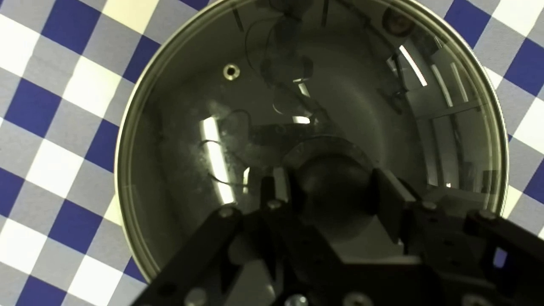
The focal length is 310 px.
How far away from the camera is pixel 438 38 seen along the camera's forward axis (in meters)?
0.193

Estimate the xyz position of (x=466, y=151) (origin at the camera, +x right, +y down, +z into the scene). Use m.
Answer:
(0.132, -0.002, 0.214)

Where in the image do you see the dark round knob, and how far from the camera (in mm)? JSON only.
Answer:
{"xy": [331, 169], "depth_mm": 154}

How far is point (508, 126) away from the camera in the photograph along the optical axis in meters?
0.313

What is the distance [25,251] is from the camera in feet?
1.006

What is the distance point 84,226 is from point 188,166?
0.165 m

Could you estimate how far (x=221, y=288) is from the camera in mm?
104

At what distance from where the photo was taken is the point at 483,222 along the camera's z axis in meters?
0.114

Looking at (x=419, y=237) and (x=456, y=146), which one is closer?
(x=419, y=237)

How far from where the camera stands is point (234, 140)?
216 millimetres

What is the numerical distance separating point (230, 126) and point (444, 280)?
0.163 m

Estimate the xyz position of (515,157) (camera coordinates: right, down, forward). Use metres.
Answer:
(0.246, 0.004, 0.317)

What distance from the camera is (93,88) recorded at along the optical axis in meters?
0.290

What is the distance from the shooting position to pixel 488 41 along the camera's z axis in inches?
11.87

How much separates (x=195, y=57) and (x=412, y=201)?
15.4 centimetres

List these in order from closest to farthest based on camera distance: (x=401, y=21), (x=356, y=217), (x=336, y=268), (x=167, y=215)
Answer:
(x=336, y=268) → (x=356, y=217) → (x=401, y=21) → (x=167, y=215)

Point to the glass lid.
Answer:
(339, 80)

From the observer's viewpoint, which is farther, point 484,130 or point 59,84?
point 59,84

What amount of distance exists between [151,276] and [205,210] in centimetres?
5.4
